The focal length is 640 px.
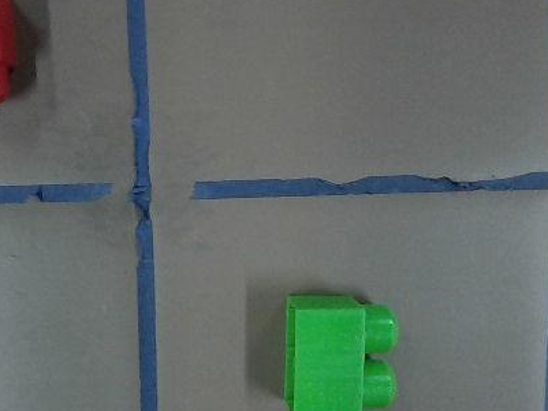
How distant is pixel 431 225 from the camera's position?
372 millimetres

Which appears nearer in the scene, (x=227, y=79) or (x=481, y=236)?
(x=227, y=79)

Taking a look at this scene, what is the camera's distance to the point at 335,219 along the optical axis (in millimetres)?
365

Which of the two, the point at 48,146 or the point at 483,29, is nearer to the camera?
the point at 48,146

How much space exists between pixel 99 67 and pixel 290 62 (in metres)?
0.105

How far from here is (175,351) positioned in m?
0.361

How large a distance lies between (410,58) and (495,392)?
0.661 feet

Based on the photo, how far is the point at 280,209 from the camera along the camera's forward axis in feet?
1.183

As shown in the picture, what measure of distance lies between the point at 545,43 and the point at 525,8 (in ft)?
0.073

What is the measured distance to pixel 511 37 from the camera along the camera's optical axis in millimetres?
367

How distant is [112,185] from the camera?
13.68 inches

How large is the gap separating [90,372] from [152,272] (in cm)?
6.8

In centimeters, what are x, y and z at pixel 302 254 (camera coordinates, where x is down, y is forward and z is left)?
(2.8, 36.5, -1.6)

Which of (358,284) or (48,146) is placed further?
(358,284)

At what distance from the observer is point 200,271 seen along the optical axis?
1.175 feet

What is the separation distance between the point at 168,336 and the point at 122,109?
13.1 centimetres

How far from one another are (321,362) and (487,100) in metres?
0.172

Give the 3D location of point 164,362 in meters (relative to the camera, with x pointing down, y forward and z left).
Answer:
(0.091, 0.361, 0.063)

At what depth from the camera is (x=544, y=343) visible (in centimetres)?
38.7

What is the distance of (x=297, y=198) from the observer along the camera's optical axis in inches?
14.23

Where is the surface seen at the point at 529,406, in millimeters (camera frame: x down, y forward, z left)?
(120, 389, -151)
